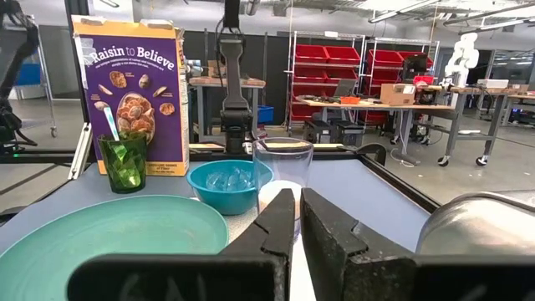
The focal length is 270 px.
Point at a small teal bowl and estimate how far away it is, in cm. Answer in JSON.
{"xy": [231, 203], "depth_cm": 41.7}
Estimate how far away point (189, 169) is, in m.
0.655
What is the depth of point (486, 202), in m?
0.145
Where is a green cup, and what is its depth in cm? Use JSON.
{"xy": [123, 153], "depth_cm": 45.9}
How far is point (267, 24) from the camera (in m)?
4.399
